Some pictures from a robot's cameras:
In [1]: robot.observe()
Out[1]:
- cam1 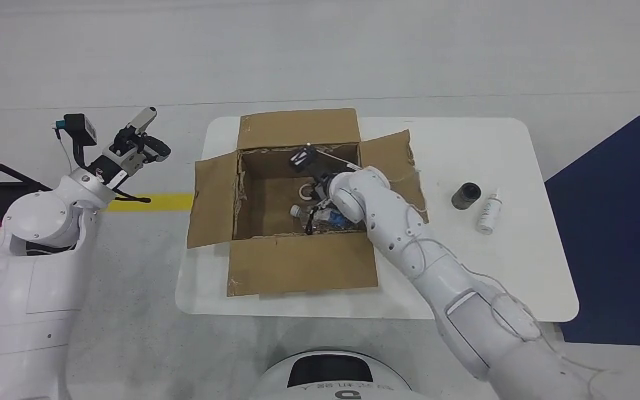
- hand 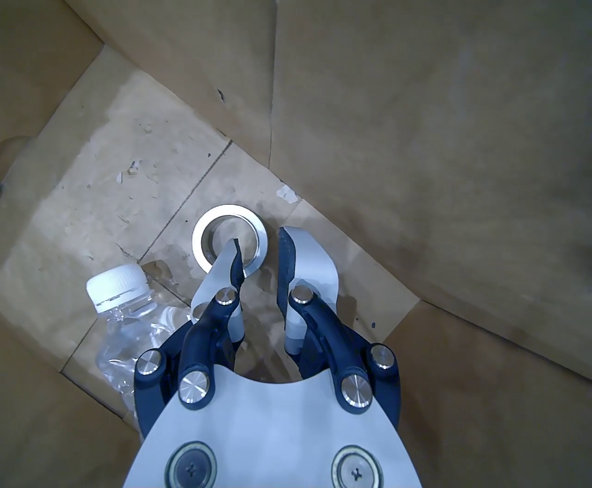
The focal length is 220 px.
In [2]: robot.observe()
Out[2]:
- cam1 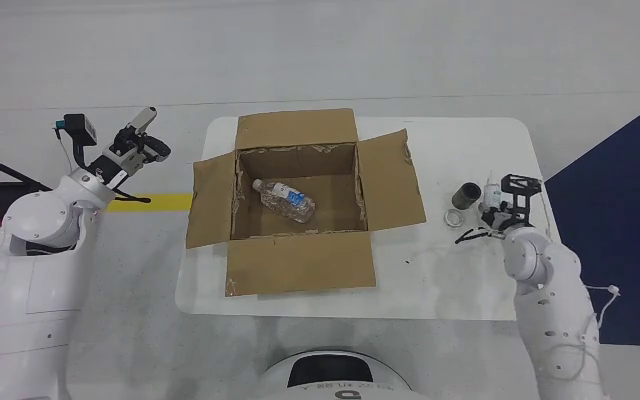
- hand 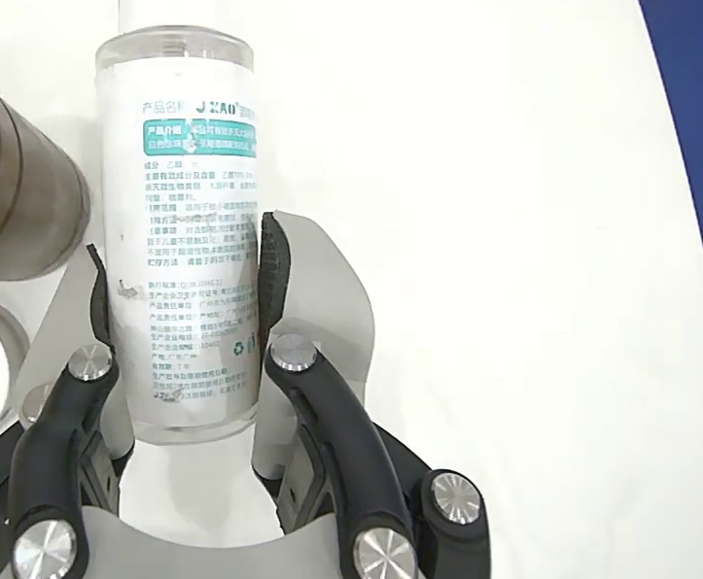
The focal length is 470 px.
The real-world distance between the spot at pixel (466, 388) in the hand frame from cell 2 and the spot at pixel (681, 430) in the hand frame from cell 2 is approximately 8.6 centimetres.
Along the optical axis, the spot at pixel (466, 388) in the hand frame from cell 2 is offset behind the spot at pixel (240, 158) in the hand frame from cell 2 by 8.5 centimetres.
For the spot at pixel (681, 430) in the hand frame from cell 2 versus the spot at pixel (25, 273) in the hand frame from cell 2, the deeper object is the spot at pixel (681, 430) in the hand frame from cell 2.
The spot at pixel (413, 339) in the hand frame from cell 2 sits 17.5 centimetres from the camera.
